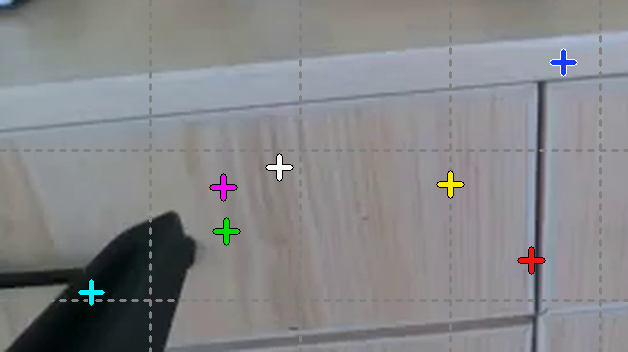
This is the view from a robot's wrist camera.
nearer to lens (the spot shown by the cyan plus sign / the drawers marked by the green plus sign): the spot shown by the cyan plus sign
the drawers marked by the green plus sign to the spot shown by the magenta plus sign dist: 2.4 centimeters
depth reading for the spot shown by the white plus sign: 35.8 centimeters
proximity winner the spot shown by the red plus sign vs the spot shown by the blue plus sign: the spot shown by the blue plus sign
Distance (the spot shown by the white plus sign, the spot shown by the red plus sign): 12.9 centimeters
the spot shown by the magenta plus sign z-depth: 36.6 centimeters
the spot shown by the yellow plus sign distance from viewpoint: 35.7 centimeters
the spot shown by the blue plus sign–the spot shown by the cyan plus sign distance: 25.6 centimeters
